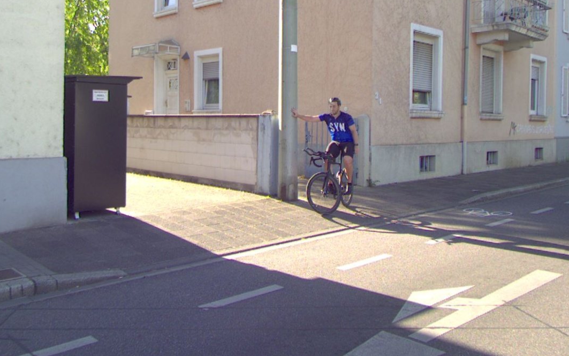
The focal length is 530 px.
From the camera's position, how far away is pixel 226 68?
51.0ft

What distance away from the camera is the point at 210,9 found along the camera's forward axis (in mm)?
15776

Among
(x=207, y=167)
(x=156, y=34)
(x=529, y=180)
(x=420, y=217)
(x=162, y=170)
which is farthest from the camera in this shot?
(x=156, y=34)

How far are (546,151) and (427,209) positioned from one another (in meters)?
13.2

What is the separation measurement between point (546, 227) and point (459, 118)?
7.44 metres

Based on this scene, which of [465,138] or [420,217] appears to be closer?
[420,217]

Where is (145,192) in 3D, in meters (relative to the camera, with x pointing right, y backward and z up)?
(-2.59, -9.72, -0.27)

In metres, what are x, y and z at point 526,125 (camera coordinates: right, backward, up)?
(8.16, -19.74, 1.79)

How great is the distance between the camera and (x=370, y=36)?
1241cm

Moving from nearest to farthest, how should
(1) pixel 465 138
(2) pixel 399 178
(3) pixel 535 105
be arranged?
(2) pixel 399 178 → (1) pixel 465 138 → (3) pixel 535 105

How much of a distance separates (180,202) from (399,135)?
6594 millimetres

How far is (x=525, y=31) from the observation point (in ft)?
56.0

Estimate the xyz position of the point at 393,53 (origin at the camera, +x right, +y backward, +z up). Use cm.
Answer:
(254, -1301, 286)

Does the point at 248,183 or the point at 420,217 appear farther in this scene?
the point at 248,183

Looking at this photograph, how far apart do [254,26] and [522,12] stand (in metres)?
7.69

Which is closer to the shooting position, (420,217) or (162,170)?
(420,217)

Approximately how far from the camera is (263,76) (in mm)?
14638

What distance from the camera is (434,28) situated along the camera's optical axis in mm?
14424

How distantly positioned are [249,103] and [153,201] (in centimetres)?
685

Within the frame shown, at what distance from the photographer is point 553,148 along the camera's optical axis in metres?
21.8

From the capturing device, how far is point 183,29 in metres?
16.7

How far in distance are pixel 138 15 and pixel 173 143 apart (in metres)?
8.49

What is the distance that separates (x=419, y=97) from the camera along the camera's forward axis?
14910 millimetres
